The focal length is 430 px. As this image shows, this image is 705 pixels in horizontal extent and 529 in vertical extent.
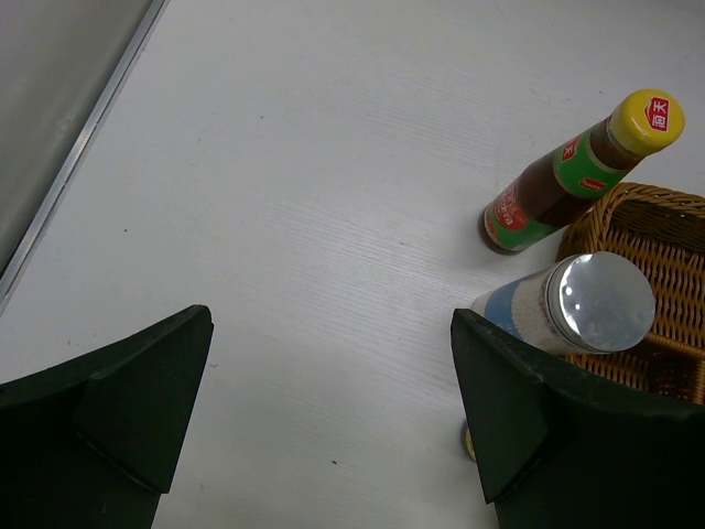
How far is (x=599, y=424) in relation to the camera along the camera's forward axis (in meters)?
0.063

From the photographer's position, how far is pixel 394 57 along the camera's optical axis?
1.445ft

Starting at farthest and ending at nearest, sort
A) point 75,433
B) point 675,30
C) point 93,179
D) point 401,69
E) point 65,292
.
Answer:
1. point 675,30
2. point 401,69
3. point 93,179
4. point 65,292
5. point 75,433

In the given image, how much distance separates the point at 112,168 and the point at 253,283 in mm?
175

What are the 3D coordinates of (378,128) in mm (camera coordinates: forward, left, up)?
(422, -33, 137)

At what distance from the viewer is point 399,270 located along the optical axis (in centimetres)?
39.1

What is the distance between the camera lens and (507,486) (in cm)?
9.8

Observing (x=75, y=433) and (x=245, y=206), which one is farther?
(x=245, y=206)

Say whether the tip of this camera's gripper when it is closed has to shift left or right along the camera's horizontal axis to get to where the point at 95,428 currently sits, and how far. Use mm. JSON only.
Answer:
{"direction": "left", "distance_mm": 43}

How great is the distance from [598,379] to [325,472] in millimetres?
309

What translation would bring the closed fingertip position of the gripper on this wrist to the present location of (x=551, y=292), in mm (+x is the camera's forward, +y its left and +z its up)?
(96, -123, 3)

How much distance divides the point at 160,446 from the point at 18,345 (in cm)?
34.1

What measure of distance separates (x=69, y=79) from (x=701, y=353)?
0.609 metres

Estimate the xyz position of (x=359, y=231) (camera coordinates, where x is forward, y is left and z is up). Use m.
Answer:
(0.398, -0.014, 0.034)

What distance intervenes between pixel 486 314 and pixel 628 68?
330mm

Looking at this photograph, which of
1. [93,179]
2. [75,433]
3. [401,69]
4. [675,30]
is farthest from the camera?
[675,30]

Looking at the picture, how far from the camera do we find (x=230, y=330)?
373 mm

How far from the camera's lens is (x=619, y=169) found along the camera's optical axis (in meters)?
0.245

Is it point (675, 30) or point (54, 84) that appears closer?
point (54, 84)

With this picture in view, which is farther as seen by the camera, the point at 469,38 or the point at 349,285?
the point at 469,38

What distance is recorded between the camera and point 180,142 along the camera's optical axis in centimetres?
41.0

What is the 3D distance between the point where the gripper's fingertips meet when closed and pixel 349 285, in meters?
0.237

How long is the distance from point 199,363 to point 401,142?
1.097 feet

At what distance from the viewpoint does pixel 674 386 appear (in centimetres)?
34.6

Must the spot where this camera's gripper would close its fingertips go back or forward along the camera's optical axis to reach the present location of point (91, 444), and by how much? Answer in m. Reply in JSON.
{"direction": "back", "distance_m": 0.068}

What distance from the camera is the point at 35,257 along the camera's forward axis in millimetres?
380

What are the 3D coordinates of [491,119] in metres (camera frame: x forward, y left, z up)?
(0.430, -0.148, 0.149)
